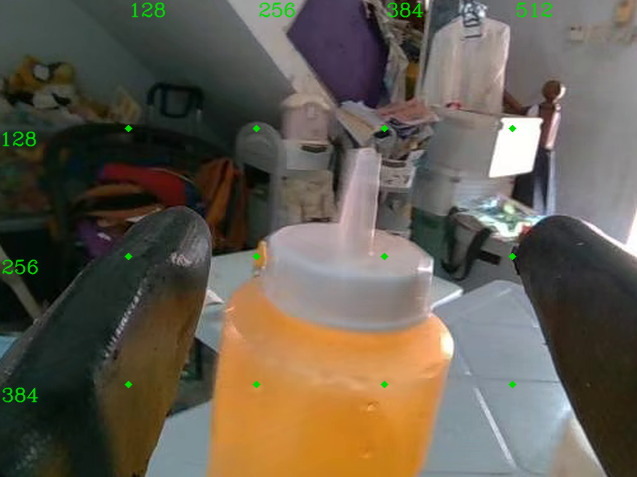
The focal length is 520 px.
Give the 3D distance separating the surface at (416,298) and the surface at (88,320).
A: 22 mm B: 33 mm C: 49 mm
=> C
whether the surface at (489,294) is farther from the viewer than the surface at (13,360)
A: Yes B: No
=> A
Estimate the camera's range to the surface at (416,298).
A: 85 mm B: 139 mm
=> A
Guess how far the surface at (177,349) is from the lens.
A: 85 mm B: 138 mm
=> A
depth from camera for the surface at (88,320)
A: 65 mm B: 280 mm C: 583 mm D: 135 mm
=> A
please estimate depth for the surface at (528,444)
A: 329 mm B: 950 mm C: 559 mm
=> A
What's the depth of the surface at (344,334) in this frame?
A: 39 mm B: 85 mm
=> B
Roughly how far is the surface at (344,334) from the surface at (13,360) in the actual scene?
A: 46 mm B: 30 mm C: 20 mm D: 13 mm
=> A
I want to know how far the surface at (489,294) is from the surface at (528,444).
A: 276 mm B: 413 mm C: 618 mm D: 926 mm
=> A
